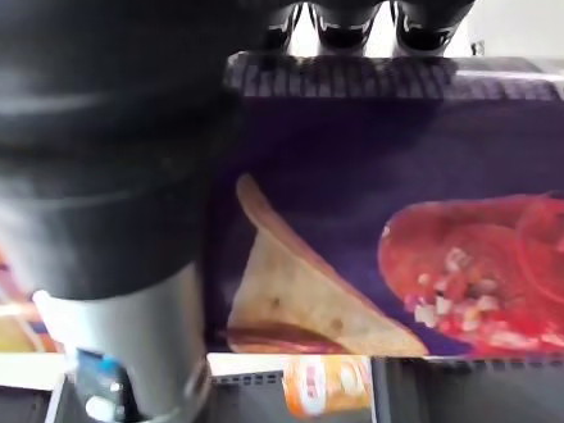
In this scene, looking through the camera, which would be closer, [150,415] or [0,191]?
[0,191]

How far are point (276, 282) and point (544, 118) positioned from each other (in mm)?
64

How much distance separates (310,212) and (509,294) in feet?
0.151

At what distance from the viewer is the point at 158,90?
0.159ft

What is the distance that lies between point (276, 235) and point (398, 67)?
0.152 feet

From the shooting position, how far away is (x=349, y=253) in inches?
3.26

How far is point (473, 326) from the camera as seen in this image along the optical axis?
8.8 centimetres

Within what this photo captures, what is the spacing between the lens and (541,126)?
0.257 ft

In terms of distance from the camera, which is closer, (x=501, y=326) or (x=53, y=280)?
(x=53, y=280)

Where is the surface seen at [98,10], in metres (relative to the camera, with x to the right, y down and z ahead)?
(-0.020, -0.021, 0.040)

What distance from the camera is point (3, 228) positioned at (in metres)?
0.054

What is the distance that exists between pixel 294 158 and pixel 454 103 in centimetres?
3.4

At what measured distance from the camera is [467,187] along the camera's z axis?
8.0 centimetres

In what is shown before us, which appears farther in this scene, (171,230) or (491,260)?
(491,260)

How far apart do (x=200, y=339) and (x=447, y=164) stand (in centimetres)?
6.1

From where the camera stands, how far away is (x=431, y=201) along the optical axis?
0.264 feet

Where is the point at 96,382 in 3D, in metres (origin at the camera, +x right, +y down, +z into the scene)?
(-0.033, 0.031, 0.070)

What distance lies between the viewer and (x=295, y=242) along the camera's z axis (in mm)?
83

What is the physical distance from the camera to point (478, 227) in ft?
0.269

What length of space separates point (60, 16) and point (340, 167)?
2.12 inches

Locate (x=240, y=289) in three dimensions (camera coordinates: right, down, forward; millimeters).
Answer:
(-9, 17, 86)
